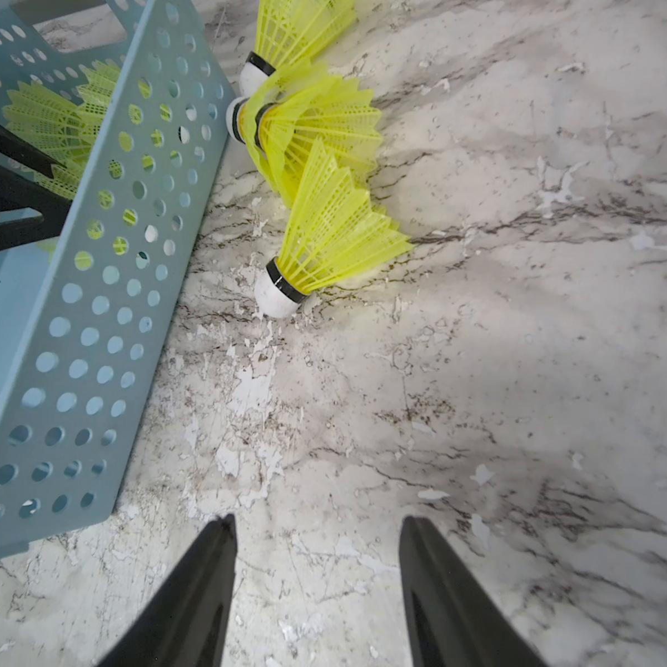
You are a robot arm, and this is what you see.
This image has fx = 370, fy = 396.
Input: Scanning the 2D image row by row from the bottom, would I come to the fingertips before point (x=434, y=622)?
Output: no
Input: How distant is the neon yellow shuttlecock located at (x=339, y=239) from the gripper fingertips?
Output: 11.0 centimeters
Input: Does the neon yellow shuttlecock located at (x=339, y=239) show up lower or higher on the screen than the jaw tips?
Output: higher
